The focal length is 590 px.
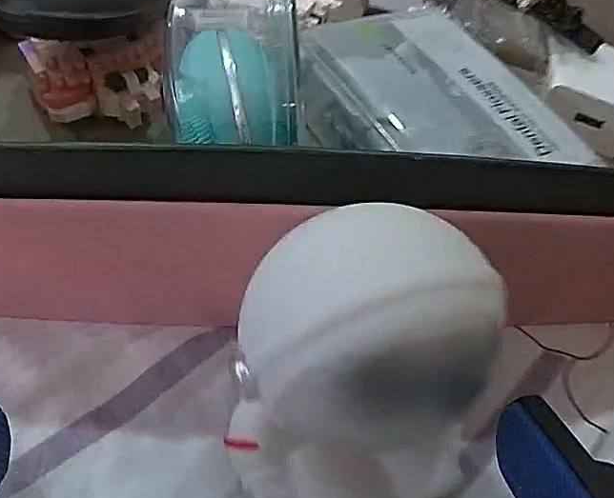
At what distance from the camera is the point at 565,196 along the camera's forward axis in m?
0.12

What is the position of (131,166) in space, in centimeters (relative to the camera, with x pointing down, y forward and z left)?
(-1.5, 10.5, 3.3)

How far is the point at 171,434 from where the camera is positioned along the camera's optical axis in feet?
0.42

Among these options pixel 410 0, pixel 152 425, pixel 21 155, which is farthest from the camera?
pixel 410 0

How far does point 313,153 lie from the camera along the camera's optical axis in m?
0.11

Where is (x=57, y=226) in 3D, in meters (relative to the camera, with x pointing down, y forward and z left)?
(-0.005, 0.112, 0.050)

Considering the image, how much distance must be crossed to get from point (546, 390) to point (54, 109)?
0.550ft

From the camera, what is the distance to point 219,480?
4.82 inches

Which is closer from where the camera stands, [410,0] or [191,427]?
[191,427]

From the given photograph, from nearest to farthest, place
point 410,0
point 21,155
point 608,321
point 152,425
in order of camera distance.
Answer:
point 21,155 < point 152,425 < point 608,321 < point 410,0

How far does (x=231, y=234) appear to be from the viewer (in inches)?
4.65

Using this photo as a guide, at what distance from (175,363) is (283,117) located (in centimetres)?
6.5

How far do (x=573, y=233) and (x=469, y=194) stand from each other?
0.03 meters

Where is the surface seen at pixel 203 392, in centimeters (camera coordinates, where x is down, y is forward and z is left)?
(3.4, 13.5, 2.4)

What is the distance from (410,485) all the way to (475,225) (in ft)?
0.18

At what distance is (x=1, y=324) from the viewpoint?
13.6cm

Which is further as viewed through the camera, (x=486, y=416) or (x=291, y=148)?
(x=486, y=416)

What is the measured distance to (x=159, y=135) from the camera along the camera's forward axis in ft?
0.59

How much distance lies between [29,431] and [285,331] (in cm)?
7.4

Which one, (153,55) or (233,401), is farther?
(153,55)

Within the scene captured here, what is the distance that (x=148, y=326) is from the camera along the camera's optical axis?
0.14 m

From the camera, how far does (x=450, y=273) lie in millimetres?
90

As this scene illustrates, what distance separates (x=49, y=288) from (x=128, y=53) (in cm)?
8.2
